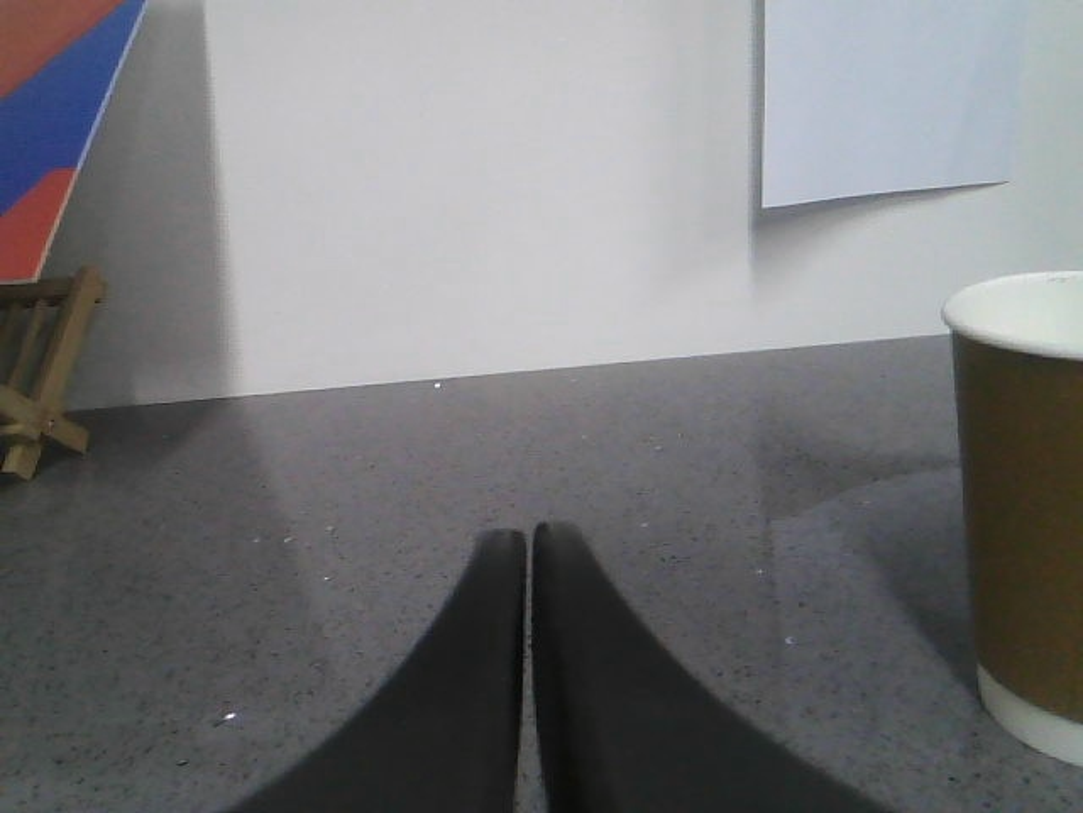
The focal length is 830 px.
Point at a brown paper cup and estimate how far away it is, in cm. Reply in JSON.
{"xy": [1021, 636], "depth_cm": 25.0}
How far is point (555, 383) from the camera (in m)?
0.634
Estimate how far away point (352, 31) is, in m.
0.611
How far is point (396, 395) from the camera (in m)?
0.648
